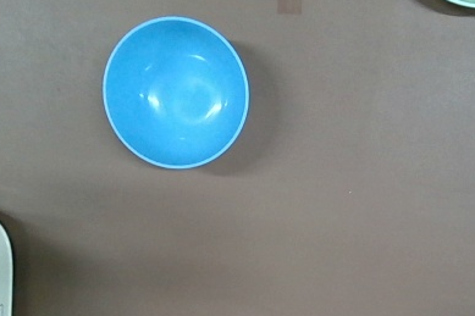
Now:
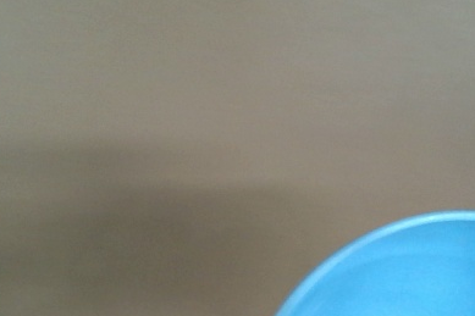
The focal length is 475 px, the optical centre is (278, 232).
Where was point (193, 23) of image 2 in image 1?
[337, 128]
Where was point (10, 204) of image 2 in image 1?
[163, 253]
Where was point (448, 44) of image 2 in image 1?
out of view
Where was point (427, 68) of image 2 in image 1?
out of view
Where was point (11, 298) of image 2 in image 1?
out of view
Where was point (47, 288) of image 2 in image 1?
out of view
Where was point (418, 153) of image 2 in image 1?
out of view
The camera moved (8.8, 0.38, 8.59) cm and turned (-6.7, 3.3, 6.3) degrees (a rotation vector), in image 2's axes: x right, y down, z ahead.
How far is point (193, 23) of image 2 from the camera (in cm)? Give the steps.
Same point in image 1: (337, 128)
Lens distortion: small
Corrected for the turn = (337, 128) rotated by (6.7, -3.3, -6.3) degrees = (296, 64)
Disparity in x = 296 - 193 = 103 px
Pixels from centre = 296 - 278 = 18 px
Depth = (focal length * move right - pixels from centre * move ahead) / disparity = (475 * 8.8 - 18 * 8.59) / 103 = (4180 - 154.62) / 103 = 4025.38 / 103 = 39.1 cm
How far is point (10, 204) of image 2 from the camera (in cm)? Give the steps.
Same point in image 1: (163, 253)
Lens distortion: small
Corrected for the turn = (163, 253) rotated by (6.7, -3.3, -6.3) degrees = (134, 212)
Disparity in x = 134 - 10 = 124 px
Pixels from centre = 134 - 278 = -144 px
Depth = (focal length * move right - pixels from centre * move ahead) / disparity = (475 * 8.8 - (-144) * 8.59) / 124 = (4180 - (-1236.96)) / 124 = 5416.96 / 124 = 43.7 cm
